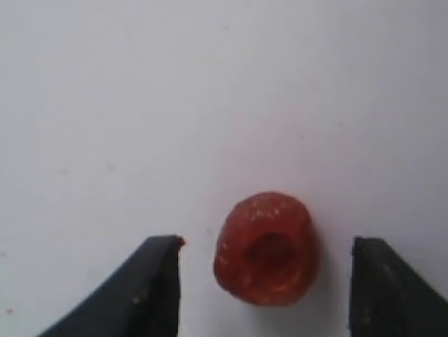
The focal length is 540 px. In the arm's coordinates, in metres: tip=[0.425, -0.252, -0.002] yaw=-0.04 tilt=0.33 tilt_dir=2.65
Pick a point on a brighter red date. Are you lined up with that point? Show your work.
Brighter red date: pixel (267, 248)
Spot straight below the gripper: (272, 275)
Offset right in the image ≈ -0.002 m
Offset up in the image ≈ 0.005 m
Image right, in the arm's axes = (cos(yaw), sin(yaw)) = (cos(-0.04), sin(-0.04)) = (0.999, -0.040)
Image up, in the arm's axes = (-sin(yaw), cos(yaw)) = (0.040, 0.999)
Move = offset right * image right + offset up * image up = -0.002 * (0.999, -0.040) + 0.005 * (0.040, 0.999) = (-0.002, 0.005) m
Goal = tip + move = (0.425, -0.252) + (-0.002, 0.005) = (0.423, -0.247) m
Length of the move = sqrt((-0.002)^2 + 0.005^2) = 0.005 m
Lined up (within 0.02 m)? 0.005 < 0.02, so yes
